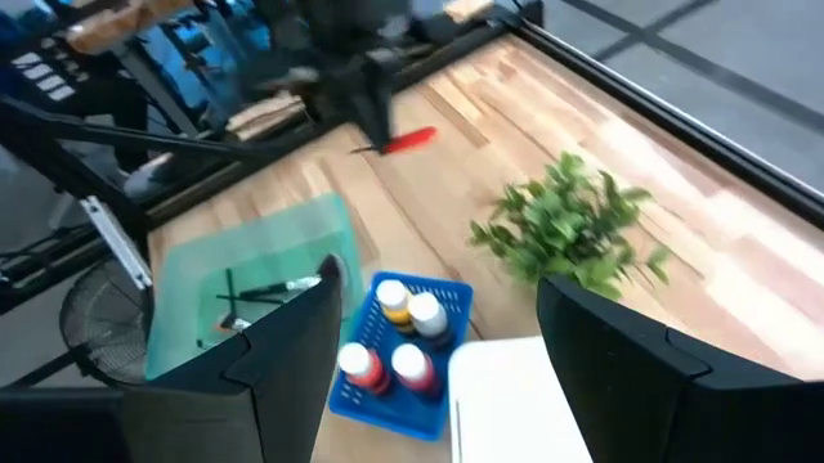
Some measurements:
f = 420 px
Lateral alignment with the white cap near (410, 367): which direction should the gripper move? Left.
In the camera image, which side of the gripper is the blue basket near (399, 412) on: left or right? Left.
